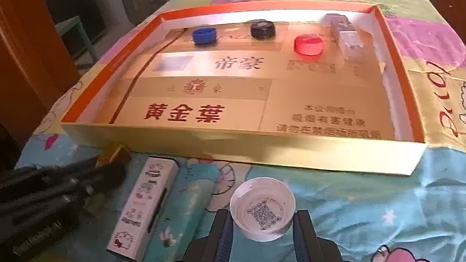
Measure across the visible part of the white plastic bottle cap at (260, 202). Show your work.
Real size ≈ 3.2 cm
Edge pixels: (247, 180), (280, 237)
Size in pixels = √((280 - 247)² + (237 - 180)²) = 66 px
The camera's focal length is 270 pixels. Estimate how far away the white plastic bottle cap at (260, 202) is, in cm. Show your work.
Distance from the camera = focal length × real size / size in pixels = 270 × 3.2 / 66 = 13.1 cm
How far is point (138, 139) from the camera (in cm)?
18.7
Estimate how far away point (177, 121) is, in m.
0.219
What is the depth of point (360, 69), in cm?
23.5
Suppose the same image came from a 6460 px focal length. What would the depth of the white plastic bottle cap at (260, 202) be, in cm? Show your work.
Distance from the camera = focal length × real size / size in pixels = 6460 × 3.2 / 66 = 313.2 cm
